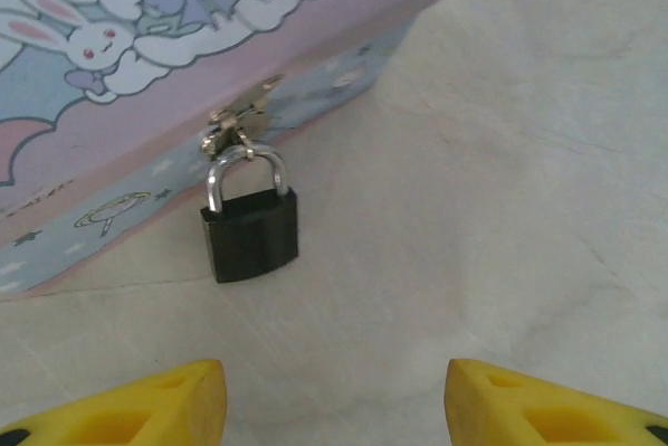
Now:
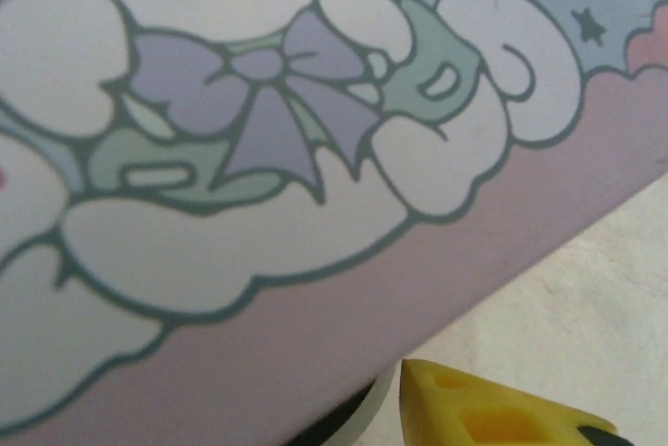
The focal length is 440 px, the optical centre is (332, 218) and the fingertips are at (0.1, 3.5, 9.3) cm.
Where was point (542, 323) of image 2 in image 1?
[441, 164]
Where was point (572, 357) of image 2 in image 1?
[469, 188]
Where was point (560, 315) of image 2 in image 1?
[458, 158]
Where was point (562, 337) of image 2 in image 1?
[460, 173]
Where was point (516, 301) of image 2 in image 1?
[418, 149]
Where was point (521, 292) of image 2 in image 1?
[422, 143]
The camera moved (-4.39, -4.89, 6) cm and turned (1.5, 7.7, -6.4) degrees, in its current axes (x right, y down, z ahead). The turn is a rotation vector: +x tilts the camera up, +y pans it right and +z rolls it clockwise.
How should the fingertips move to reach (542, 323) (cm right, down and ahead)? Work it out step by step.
Same point in image 1: (441, 164)
Lens distortion: small
With the camera's turn undone = (441, 164) rotated by (-1.5, -7.7, 6.4) degrees = (384, 186)
Disparity in x = 384 − 542 = -158 px
Pixels from centre = 384 − 332 = 52 px
Depth = (focal length × move right − pixels from centre × move ahead) ÷ disparity = (440 × (-4.39) − 52 × 6) ÷ (-158) = (-1931.6 − 312) ÷ (-158) = -2243.6 ÷ (-158) = 14.2 cm
Right of the camera = (x − centre x) × depth ÷ focal length = (542 − 332) × 14.2 ÷ 440 = 6.8 cm
Down from the camera = (y − centre y) × depth ÷ focal length = (323 − 218) × 14.2 ÷ 440 = 3.4 cm
Offset = (right, down, depth) − fingertips = (6.8, 3.4, 14.2) − (0.1, 3.5, 9.3) = (6.7, -0.1, 4.9) cm
Between the fingers? no
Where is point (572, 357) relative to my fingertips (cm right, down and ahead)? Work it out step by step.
Same point in image 1: (469, 188)
Lens distortion: small
With the camera's turn undone = (469, 188) rotated by (-1.5, -7.7, 6.4) degrees = (408, 212)
Disparity in x = 408 − 572 = -164 px
Pixels from centre = 408 − 332 = 76 px
Depth = (focal length × move right − pixels from centre × move ahead) ÷ disparity = (440 × (-4.39) − 76 × 6) ÷ (-164) = (-1931.6 − 456) ÷ (-164) = -2387.6 ÷ (-164) = 14.6 cm
Right of the camera ≈ 8.1 cm
Down from the camera ≈ 4.7 cm
Offset = (right, down, depth) − fingertips = (8.1, 4.7, 14.6) − (0.1, 3.5, 9.3) = (8.0, 1.2, 5.3) cm
Between the fingers? no
